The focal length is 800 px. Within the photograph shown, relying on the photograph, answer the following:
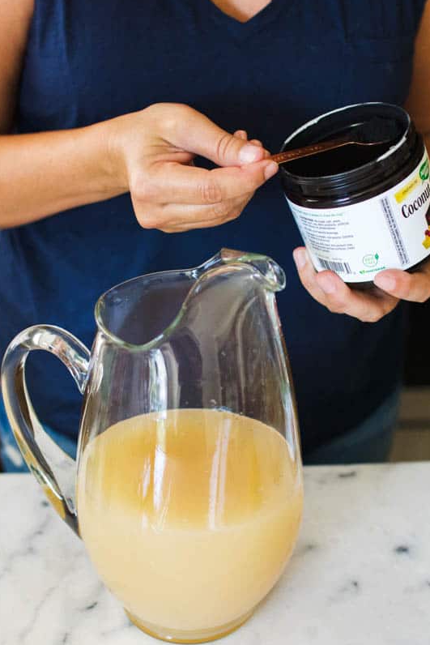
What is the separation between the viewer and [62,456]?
0.62 m

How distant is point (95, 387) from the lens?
516 millimetres

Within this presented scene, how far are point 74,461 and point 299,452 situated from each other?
20 centimetres

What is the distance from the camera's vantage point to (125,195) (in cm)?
81

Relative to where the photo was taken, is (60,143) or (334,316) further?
(334,316)

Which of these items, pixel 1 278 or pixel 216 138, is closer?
pixel 216 138

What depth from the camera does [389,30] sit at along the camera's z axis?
31.2 inches

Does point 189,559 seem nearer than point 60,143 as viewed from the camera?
Yes

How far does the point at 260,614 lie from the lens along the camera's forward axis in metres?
0.55

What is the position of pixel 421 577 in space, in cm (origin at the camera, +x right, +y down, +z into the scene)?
(15, 18, 58)

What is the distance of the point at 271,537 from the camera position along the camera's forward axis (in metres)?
0.50

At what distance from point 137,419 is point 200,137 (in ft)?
0.73

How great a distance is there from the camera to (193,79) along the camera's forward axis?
2.46ft

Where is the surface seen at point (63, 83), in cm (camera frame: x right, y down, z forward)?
(-14, -22, 74)

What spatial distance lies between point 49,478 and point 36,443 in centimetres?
3

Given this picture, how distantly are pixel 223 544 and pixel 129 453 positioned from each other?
80mm

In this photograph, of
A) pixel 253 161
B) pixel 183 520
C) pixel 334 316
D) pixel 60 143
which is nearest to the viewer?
pixel 183 520

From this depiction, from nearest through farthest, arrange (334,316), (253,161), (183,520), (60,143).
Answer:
(183,520) → (253,161) → (60,143) → (334,316)

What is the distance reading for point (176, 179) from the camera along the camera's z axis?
1.96 ft

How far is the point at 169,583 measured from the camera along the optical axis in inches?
19.4

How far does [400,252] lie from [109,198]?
0.31 m

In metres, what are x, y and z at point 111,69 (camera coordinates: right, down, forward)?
(-0.10, -0.23, 0.74)

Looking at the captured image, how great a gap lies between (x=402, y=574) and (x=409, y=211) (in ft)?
0.86
